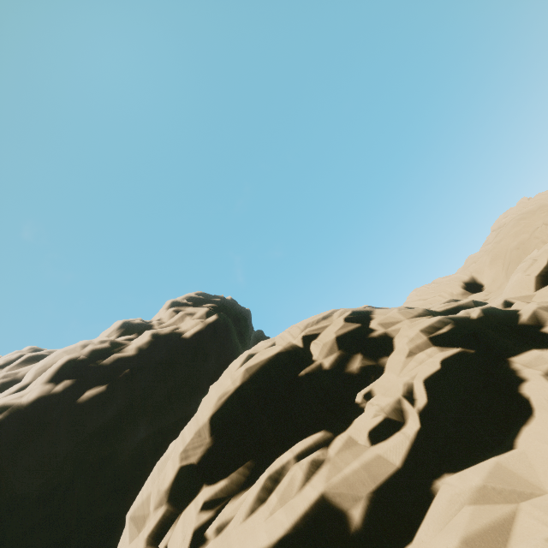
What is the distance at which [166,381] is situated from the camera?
26.3 meters

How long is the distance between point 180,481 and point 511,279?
785 inches

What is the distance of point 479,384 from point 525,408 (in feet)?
4.68

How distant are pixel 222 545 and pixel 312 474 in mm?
3221

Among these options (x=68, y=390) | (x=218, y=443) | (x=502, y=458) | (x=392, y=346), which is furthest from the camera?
(x=68, y=390)

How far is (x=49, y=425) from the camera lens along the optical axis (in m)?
21.2

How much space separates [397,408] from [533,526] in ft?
12.8

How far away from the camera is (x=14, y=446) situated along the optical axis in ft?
63.7

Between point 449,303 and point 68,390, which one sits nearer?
point 449,303

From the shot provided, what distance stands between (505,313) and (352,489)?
34.6 ft

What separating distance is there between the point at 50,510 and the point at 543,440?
27603mm

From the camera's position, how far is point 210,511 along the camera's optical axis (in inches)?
355

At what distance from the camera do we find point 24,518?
58.4 ft

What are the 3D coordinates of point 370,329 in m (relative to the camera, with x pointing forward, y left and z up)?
(14.45, -5.08, -2.91)

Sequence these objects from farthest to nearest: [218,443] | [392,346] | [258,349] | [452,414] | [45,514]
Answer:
[45,514] → [258,349] → [392,346] → [218,443] → [452,414]

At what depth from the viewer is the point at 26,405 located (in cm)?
2238

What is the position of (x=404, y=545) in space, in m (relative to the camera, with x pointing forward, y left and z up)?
(7.04, -3.35, -6.96)

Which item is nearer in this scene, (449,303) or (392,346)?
(392,346)

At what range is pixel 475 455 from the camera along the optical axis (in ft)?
28.1

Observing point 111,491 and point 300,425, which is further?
point 111,491

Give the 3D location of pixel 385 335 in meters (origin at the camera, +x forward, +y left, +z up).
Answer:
(13.82, -5.64, -3.09)

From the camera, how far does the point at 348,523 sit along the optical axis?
743 cm

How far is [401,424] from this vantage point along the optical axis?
9453 mm
